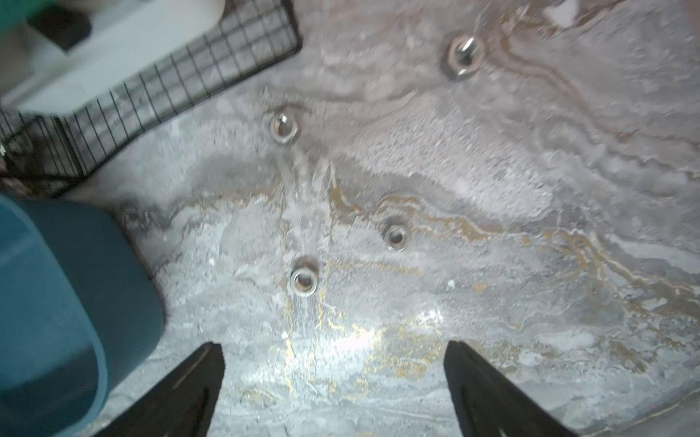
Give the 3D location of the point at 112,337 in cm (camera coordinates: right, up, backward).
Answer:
(-15.0, -7.7, -16.4)

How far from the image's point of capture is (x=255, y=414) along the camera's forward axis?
22.0cm

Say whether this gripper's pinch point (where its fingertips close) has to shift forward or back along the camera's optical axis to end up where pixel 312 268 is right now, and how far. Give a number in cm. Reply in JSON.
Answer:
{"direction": "forward", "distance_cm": 10.9}

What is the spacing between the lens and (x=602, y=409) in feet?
0.625

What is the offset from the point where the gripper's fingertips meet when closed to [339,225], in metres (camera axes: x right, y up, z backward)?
(0.002, 0.043, -0.104)

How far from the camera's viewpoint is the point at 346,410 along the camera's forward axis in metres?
0.211

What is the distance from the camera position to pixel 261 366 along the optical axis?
216 millimetres

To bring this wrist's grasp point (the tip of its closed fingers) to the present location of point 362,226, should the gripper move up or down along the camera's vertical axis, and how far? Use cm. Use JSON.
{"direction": "up", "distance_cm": 4.3}

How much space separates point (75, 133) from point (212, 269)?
6.38 inches

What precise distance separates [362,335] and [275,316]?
7.6cm

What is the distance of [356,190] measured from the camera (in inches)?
7.69

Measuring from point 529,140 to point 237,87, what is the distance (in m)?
0.227

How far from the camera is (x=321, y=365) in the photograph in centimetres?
21.0

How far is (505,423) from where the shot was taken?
0.064 m

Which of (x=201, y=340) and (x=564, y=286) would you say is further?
(x=201, y=340)

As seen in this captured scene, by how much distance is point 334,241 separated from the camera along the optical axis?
0.201 m

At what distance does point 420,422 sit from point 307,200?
0.650ft

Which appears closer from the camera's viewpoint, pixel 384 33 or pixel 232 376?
pixel 384 33

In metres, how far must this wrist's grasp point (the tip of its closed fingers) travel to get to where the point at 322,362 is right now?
0.134

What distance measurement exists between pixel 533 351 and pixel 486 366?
0.557 feet

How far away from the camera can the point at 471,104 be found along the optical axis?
0.181 m

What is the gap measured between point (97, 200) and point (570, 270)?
393mm

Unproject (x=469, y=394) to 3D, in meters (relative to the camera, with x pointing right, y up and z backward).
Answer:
(0.044, -0.055, -0.081)

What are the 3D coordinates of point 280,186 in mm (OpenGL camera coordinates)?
(-46, 22, -201)

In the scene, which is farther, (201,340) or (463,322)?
(201,340)
